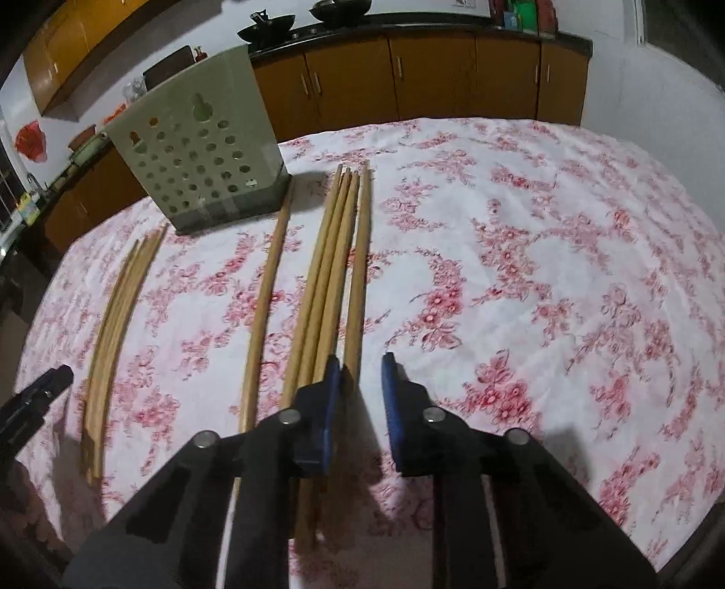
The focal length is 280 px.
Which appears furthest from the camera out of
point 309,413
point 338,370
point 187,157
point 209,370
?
point 187,157

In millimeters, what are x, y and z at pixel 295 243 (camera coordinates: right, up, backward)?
(-47, 37, -194)

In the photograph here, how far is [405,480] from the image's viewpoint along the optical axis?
0.099 meters

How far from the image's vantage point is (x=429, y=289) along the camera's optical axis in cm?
15.3

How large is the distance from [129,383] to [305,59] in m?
1.343

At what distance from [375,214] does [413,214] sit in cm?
2.7

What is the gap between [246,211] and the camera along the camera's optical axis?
0.736ft

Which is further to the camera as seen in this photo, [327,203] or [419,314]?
[327,203]

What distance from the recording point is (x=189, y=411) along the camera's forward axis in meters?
0.131

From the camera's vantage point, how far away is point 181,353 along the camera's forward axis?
155 millimetres

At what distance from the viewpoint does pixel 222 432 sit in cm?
12.2

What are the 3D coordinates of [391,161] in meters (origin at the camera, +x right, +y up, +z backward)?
(0.030, 0.130, -0.246)

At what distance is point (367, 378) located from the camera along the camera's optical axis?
130mm

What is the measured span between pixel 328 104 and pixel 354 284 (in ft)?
4.277

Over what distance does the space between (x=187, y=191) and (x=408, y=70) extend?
1266mm

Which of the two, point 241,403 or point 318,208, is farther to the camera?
point 318,208

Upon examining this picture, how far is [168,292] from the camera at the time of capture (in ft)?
0.627

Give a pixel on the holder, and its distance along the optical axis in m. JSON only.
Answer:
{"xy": [199, 150], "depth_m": 0.168}

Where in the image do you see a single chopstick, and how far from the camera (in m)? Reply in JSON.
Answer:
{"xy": [267, 294], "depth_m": 0.167}
